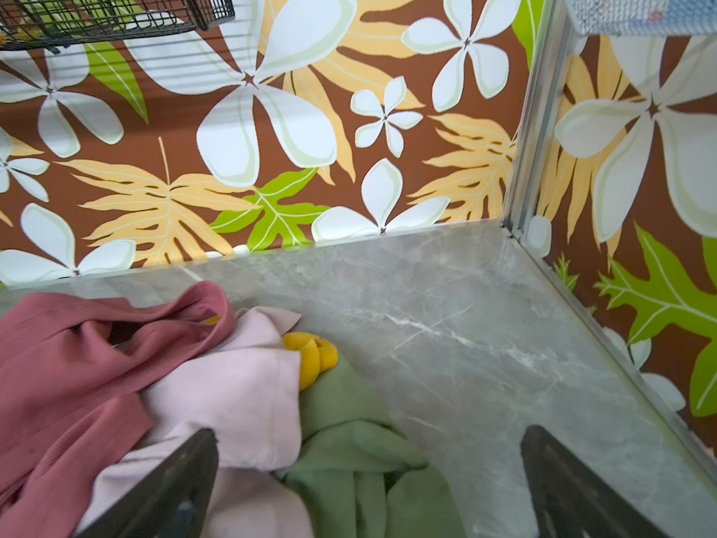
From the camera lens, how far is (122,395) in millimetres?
187

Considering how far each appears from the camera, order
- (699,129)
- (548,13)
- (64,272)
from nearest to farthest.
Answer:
(699,129) → (548,13) → (64,272)

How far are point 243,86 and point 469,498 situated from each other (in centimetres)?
46.3

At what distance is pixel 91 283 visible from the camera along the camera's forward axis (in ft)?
1.57

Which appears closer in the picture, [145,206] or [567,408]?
[567,408]

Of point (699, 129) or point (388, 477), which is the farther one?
point (699, 129)

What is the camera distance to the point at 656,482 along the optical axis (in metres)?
0.23

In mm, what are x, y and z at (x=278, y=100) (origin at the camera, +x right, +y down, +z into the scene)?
(-102, -203, 408)

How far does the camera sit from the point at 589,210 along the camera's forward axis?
1.260 ft

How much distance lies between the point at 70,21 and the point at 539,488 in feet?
1.71

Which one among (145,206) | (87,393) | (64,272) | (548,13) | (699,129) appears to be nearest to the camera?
(87,393)

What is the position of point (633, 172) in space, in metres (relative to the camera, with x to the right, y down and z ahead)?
(0.282, -0.093, 0.316)

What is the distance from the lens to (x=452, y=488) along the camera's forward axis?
240 millimetres

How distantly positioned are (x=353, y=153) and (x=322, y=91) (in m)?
0.09

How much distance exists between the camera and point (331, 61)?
1.271 ft

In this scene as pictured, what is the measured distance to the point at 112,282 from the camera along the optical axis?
477 mm

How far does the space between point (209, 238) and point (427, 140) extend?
366 mm

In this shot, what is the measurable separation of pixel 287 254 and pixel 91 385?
31.7cm

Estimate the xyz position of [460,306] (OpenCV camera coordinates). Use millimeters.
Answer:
(121, 41, 374)

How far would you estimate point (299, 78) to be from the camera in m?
0.40

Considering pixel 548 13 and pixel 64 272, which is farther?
pixel 64 272

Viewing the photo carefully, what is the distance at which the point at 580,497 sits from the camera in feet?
0.21

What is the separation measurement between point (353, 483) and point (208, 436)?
131mm
